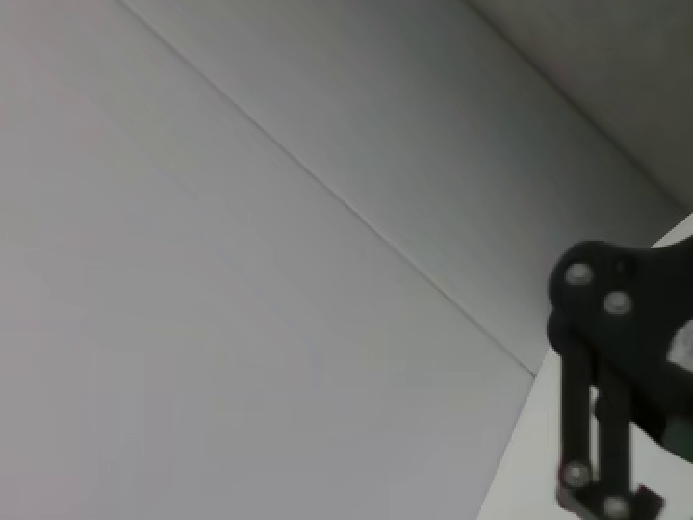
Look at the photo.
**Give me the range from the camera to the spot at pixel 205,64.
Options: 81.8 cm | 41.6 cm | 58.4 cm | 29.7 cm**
81.8 cm

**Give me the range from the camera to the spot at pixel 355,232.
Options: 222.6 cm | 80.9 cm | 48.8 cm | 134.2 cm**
80.9 cm

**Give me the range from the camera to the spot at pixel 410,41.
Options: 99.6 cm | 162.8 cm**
99.6 cm

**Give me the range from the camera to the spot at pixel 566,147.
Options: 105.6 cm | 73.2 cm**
105.6 cm

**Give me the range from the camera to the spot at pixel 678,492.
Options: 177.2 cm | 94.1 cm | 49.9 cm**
49.9 cm

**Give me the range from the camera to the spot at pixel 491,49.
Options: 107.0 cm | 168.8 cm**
107.0 cm

